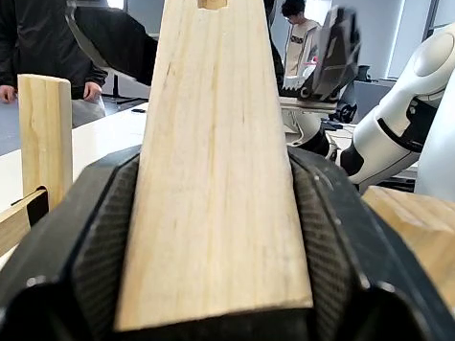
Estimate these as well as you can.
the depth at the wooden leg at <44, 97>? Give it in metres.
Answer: That's 0.239 m.
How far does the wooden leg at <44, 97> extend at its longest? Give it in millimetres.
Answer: I make the wooden leg at <44, 97> about 95 mm.
